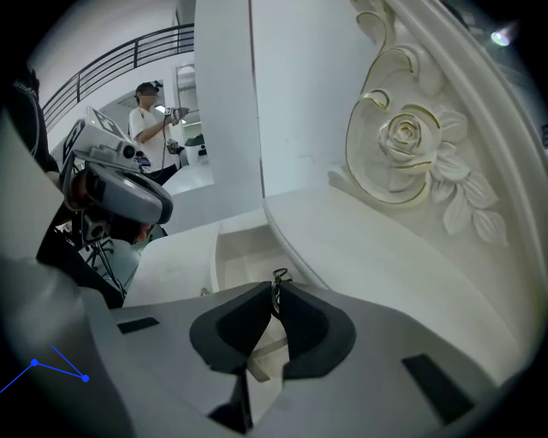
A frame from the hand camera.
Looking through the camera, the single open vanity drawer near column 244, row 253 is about 19.8 cm away.
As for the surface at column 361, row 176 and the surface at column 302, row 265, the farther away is the surface at column 361, row 176.
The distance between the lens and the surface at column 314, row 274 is 8.8 cm.
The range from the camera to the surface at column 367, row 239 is 11.2 cm.
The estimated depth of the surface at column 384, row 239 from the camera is 11.2 cm.
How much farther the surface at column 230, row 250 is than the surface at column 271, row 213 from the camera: 2.7 cm.
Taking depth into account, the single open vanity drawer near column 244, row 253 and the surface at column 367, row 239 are 16.8 cm apart.
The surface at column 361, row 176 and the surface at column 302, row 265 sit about 14.5 cm from each other.
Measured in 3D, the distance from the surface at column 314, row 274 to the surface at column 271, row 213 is 8.9 cm.
